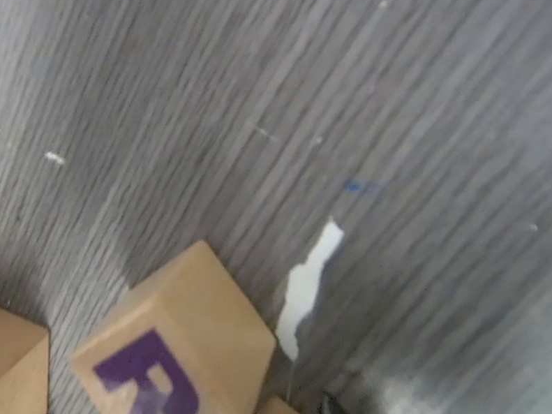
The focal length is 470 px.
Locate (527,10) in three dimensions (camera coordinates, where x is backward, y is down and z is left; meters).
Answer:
(-0.087, -0.031, -0.041)

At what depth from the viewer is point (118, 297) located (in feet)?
0.42

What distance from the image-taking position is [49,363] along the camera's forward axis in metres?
0.14

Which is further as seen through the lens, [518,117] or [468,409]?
[468,409]

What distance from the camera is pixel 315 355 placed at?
11.9 cm

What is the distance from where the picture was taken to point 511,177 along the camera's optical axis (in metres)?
0.10

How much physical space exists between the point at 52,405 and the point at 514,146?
144 millimetres

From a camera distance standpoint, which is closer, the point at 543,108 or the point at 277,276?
the point at 543,108

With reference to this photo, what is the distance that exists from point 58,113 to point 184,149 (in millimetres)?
37

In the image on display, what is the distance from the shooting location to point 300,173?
0.10m

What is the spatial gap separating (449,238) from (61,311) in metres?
0.10

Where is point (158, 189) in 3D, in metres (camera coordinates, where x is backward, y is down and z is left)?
(-0.114, -0.004, 0.030)

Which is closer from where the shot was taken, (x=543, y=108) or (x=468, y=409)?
(x=543, y=108)

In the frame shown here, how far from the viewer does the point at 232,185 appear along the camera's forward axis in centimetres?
10.9

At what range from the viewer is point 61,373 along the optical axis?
0.14 m

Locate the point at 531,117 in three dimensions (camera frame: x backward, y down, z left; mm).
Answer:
(-92, -15, -43)

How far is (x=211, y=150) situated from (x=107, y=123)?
29mm

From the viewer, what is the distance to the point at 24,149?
0.12 meters

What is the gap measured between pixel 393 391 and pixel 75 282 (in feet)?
0.28

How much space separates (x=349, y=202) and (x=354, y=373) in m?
0.04

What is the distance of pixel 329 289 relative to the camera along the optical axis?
0.368ft
